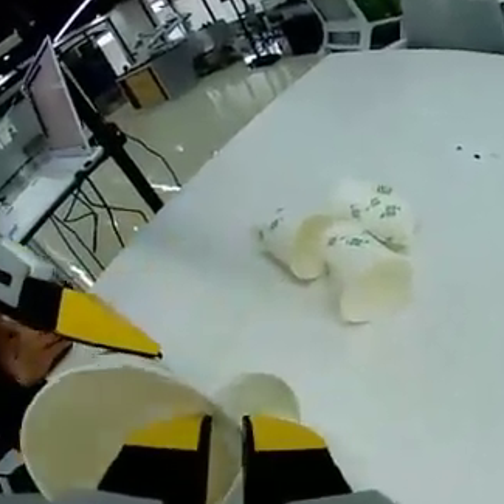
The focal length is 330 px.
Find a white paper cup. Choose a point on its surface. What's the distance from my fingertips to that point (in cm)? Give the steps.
Where the fingertips would meet: pixel (250, 390), depth ≈ 12.8 cm
White paper cup: pixel (292, 238), depth ≈ 32.6 cm
Ahead = object depth - fingertip depth = 32.6 - 12.8 = 19.8 cm
Right of the fingertips ≈ 5.9 cm
Down from the fingertips ≈ -7.5 cm
Distance = √(ahead² + right² + down²) = √(19.8² + 5.9² + (-7.5)²) = 22.0 cm
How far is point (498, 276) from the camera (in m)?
0.243
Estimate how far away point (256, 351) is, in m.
0.326
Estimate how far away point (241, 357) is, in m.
0.328
